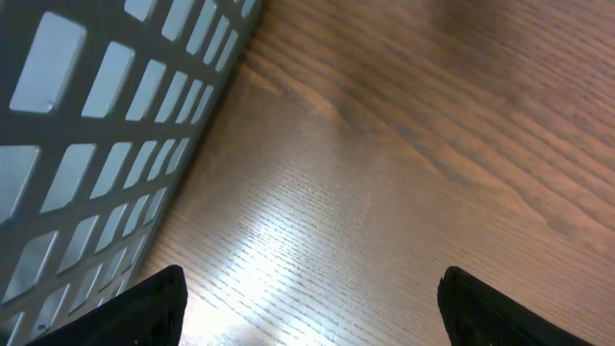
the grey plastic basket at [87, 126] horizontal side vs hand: left
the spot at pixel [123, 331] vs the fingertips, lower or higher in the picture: lower
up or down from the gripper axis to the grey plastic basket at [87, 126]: up
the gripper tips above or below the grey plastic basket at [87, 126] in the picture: below
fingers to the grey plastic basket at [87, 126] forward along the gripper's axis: 1.1 inches
